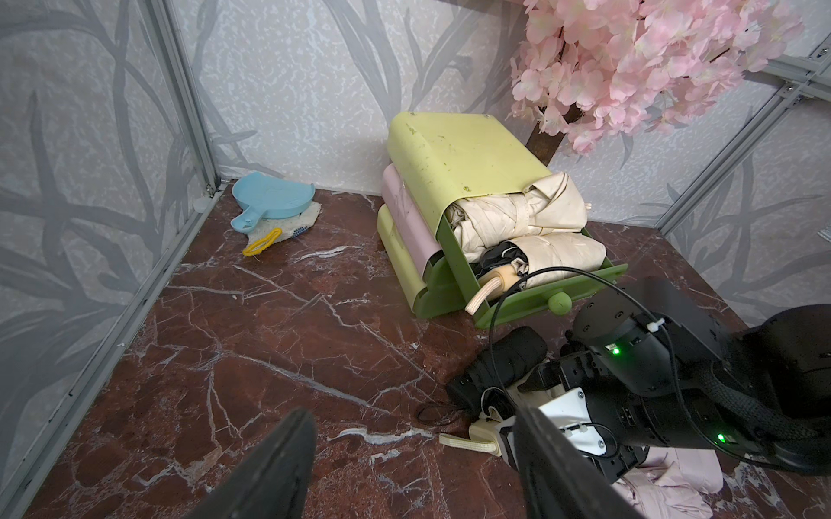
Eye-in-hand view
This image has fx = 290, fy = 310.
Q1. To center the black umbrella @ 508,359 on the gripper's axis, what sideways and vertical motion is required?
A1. 13.1 cm to the right, 21.0 cm down

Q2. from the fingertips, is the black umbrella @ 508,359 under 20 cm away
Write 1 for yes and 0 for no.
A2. 0

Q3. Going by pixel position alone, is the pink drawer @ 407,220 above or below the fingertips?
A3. above

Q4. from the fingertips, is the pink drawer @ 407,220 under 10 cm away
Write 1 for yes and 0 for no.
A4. 0

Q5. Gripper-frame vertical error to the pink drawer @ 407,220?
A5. 5.7 cm down

